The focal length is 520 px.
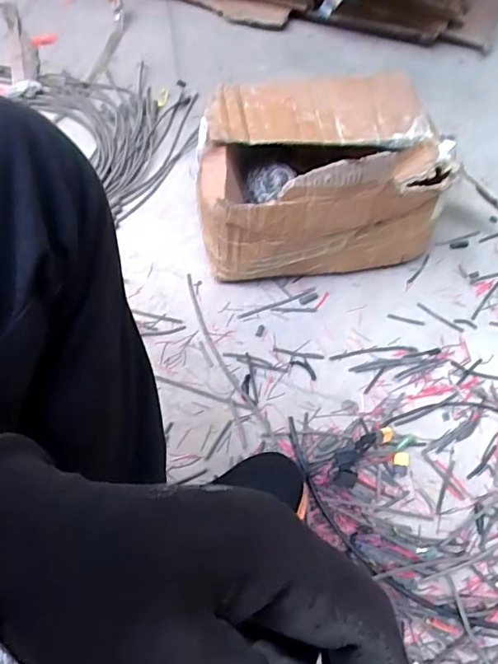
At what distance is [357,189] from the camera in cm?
59.6

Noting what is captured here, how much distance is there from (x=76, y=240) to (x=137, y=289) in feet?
1.45

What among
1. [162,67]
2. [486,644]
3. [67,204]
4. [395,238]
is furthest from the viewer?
[162,67]

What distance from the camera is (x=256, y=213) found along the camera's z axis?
23.43 inches

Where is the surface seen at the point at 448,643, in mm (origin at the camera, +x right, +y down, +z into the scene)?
(202, 315, 520)

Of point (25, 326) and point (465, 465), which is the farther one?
point (465, 465)

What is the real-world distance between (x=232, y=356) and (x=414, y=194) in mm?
300

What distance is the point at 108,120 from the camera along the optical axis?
838 mm

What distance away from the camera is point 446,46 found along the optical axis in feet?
3.26

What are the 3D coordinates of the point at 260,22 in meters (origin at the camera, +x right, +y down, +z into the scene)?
(0.021, -0.598, 0.995)

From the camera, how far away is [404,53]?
100.5 centimetres

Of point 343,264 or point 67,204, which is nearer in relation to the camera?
point 67,204

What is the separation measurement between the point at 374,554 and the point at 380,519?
4.0 centimetres

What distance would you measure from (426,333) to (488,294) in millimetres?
119

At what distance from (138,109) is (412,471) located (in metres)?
0.71

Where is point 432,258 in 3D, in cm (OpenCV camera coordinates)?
(26.7, -10.7, 75.1)

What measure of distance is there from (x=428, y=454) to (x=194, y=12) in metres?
0.94

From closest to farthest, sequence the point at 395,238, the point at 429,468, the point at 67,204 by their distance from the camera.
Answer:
the point at 67,204 → the point at 429,468 → the point at 395,238

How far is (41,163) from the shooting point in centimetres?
25.9

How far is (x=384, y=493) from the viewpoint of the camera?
59.0 cm

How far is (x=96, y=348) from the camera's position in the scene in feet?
1.10

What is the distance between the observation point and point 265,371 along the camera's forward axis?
26.03 inches

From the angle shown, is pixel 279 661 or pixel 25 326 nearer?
pixel 279 661
